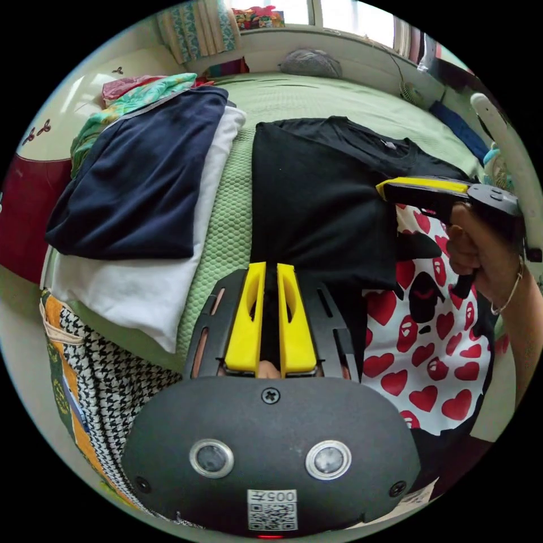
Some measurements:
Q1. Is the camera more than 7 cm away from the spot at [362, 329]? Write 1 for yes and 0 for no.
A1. 1

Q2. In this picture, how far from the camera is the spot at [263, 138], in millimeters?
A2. 188

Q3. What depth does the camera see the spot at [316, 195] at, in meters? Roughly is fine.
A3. 0.17

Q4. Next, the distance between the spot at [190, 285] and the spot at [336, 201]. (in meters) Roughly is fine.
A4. 0.19

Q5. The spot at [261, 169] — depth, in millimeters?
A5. 176

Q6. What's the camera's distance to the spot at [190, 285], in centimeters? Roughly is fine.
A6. 16

